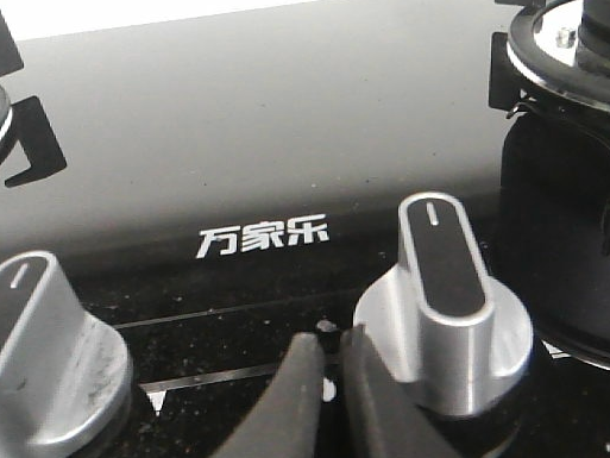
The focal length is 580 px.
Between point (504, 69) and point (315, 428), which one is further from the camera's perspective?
point (504, 69)

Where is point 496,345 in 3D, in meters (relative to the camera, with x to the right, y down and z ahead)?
(0.045, 0.027, 0.138)

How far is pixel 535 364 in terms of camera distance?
156 mm

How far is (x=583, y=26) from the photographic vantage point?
0.28 meters

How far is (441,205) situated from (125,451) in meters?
0.10

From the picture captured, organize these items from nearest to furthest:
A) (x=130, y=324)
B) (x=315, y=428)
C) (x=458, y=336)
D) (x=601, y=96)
(x=315, y=428)
(x=458, y=336)
(x=130, y=324)
(x=601, y=96)

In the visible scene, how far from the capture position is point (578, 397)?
0.15 meters

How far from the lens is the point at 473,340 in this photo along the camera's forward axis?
123mm

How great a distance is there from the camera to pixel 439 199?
15.0cm

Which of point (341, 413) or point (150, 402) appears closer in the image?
point (341, 413)

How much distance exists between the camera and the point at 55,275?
0.15m

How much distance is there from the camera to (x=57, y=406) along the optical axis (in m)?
0.14

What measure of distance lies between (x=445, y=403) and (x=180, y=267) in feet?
0.37

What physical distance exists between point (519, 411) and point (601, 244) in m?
0.07

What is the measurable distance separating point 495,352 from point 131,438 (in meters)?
0.10

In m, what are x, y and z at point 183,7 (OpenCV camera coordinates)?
(-0.108, -0.198, 0.527)

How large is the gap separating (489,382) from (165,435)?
83 millimetres

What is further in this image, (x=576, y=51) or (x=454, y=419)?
(x=576, y=51)

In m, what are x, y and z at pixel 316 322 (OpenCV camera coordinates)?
(0.004, 0.029, 0.180)

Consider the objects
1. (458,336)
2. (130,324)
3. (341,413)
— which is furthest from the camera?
(130,324)

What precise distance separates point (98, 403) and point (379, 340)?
7.0 cm

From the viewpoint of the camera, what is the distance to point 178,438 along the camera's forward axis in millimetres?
156

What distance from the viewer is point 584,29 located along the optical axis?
0.28 m
